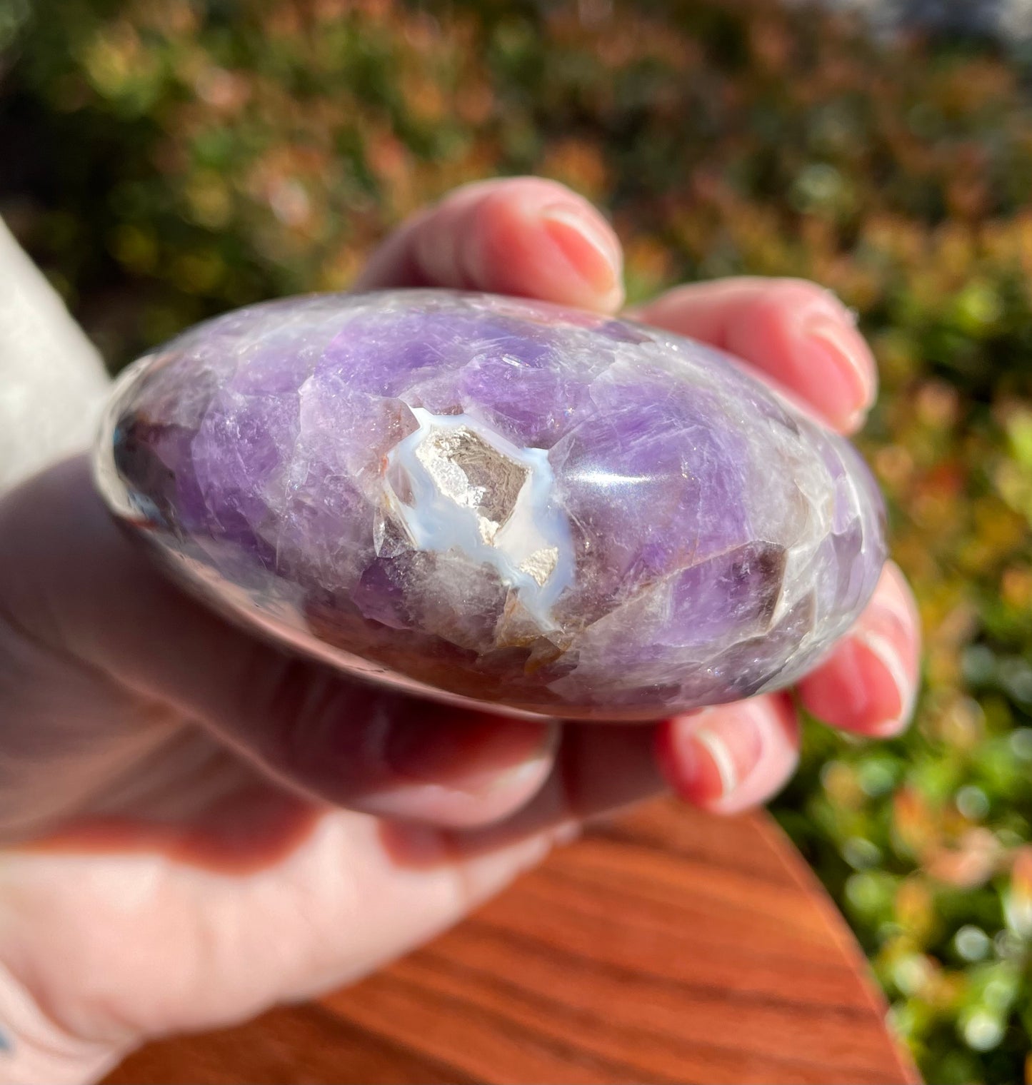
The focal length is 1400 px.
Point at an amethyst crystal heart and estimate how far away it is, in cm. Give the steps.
Position in the image: (498, 501)
Opposite edges: (108, 431), (878, 572)
Size in pixels = sqrt((878 - 108)**2 + (572 - 431)**2) = 783 px
Actual size ~ 7.8 cm
Depth = focal length * actual size / size in pixels = 1400 * 7.8 / 783 = 13.9 cm
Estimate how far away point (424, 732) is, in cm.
17.0
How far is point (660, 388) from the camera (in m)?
0.14
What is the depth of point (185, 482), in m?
0.14
